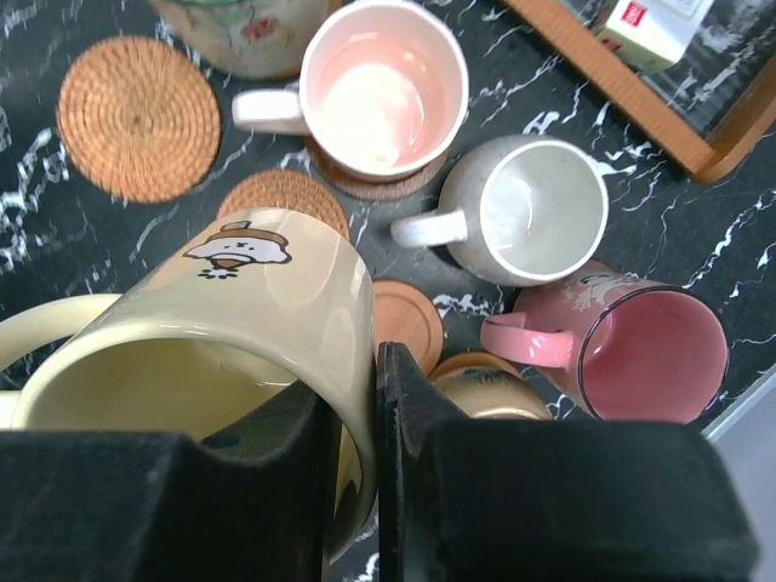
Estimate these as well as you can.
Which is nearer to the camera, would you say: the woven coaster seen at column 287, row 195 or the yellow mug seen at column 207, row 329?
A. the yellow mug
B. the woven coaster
A
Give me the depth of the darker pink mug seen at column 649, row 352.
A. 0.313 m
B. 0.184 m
A
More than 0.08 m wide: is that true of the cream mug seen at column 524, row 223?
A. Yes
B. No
A
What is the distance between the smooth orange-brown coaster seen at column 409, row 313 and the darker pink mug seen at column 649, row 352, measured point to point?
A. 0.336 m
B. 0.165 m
B
